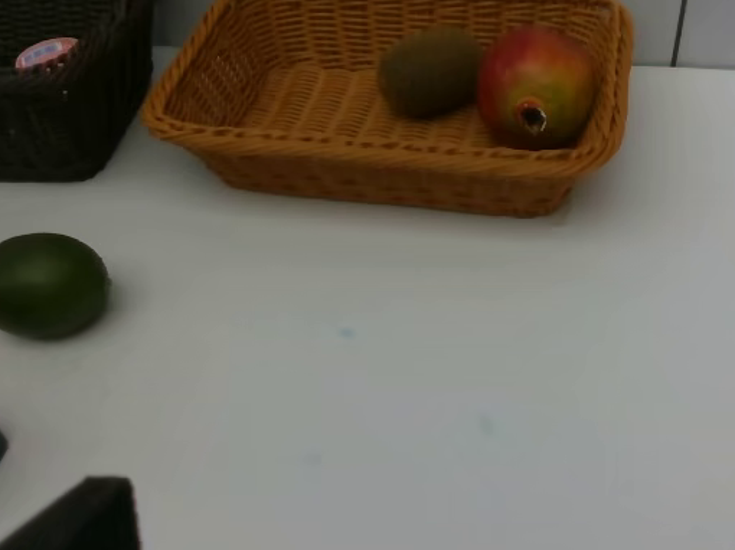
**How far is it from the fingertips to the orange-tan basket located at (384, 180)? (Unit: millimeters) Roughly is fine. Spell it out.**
four hundred thirty-nine millimetres

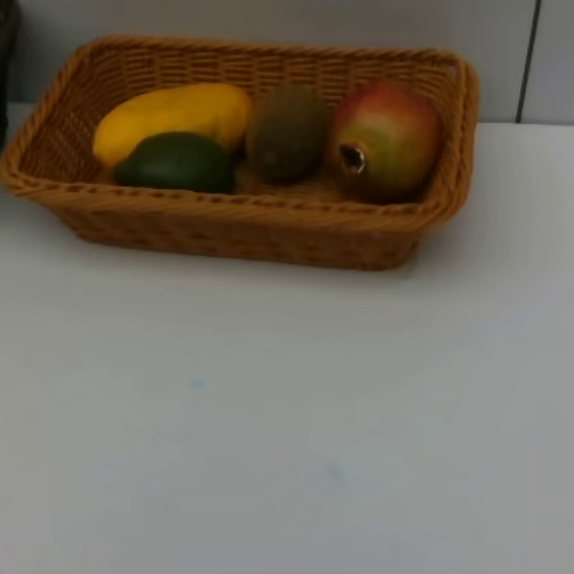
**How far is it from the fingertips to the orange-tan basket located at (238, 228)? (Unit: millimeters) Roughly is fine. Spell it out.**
four hundred thirty-three millimetres

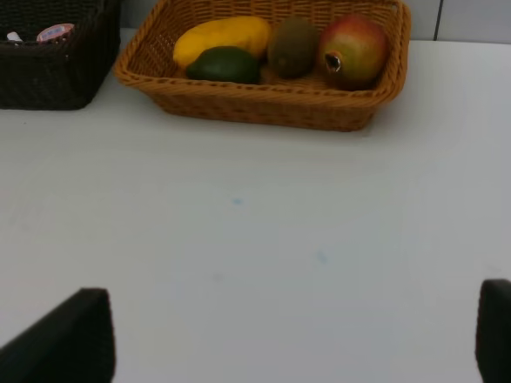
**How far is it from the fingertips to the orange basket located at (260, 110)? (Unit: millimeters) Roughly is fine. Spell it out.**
four hundred forty millimetres

